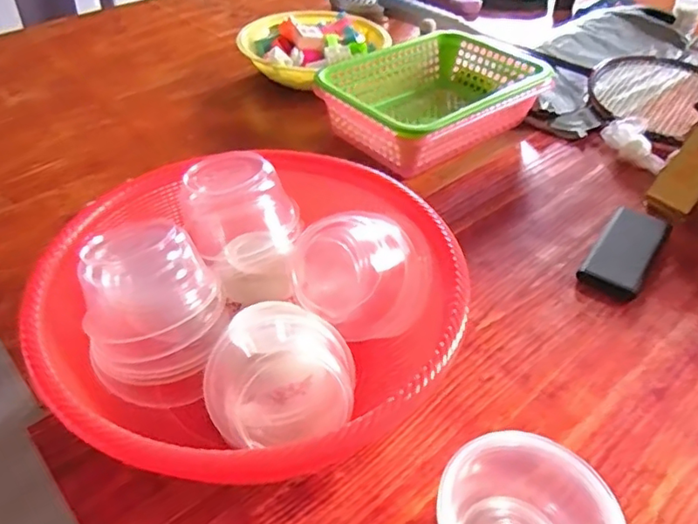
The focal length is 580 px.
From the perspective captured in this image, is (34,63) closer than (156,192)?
No

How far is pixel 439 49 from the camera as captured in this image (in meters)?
0.949

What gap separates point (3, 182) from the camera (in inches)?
30.42

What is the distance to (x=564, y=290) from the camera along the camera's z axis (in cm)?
63.5

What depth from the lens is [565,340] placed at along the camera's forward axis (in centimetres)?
58.6

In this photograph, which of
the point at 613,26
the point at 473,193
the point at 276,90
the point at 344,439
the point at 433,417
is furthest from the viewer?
the point at 613,26

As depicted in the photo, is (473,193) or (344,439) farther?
(473,193)

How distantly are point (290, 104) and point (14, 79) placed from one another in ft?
1.594

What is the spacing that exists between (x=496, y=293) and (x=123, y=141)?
581 millimetres

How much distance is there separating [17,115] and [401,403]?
82.5 cm

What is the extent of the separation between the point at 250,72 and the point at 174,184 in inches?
20.17

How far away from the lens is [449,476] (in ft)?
1.322

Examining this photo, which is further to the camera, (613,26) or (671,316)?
(613,26)

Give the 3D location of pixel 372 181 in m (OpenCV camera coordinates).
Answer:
(0.023, -0.081, 0.585)

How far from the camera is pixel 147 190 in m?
0.565

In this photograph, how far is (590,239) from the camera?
0.693 m

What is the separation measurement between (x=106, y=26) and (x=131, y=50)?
14.4 cm

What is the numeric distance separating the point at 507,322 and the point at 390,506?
233mm

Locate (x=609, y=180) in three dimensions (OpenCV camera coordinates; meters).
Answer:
(0.356, -0.112, 0.806)

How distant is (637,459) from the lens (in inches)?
19.29

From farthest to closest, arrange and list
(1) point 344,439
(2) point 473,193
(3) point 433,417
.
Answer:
(2) point 473,193, (3) point 433,417, (1) point 344,439

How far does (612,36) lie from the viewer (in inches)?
43.07

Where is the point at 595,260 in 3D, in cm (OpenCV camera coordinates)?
(27.3, -0.1, 65.1)
